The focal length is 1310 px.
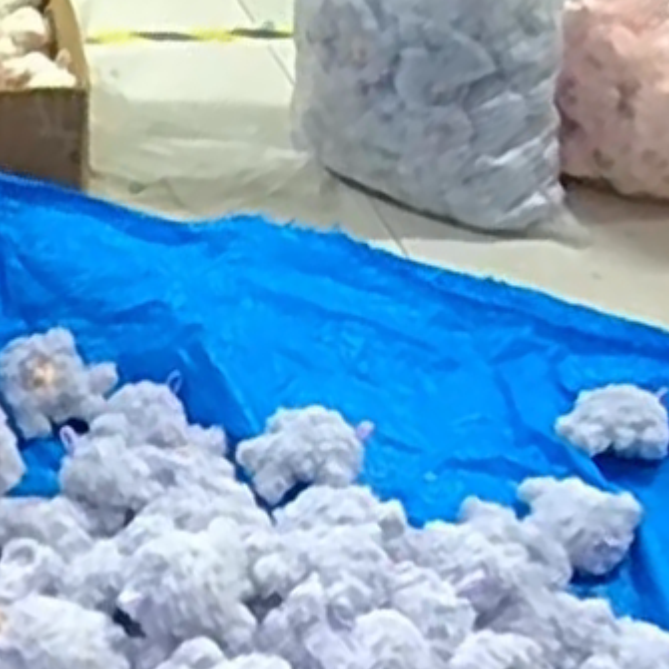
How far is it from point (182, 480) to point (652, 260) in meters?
0.944

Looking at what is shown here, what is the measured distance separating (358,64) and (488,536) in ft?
2.463

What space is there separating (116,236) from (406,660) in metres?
0.686

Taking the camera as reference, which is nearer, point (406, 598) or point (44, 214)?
point (406, 598)

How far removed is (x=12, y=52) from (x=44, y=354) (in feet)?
1.650

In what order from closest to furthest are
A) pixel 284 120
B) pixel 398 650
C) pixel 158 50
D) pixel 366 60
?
pixel 398 650 < pixel 366 60 < pixel 284 120 < pixel 158 50

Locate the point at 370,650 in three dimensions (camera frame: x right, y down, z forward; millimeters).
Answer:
(28, 253, 1072)

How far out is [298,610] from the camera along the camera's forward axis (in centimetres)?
112.1

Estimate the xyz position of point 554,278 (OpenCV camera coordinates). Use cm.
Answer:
(31.9, -8.2, 194.2)

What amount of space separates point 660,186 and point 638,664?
3.060ft

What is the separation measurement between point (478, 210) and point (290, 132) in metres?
0.328

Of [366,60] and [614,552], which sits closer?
[614,552]

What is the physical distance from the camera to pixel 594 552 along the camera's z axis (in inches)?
53.23

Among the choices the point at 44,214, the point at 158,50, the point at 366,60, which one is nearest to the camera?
the point at 44,214

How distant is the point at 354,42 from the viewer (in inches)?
68.82

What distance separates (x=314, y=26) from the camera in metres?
1.810

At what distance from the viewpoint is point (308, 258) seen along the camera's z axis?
161.3 cm

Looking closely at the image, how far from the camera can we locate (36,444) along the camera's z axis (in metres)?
1.398

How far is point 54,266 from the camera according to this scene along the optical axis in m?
1.502

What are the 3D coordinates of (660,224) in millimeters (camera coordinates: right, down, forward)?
(482, -164, 1987)

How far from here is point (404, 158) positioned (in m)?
1.832

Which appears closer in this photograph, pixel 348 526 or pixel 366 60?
pixel 348 526

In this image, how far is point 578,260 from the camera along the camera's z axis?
1.897m
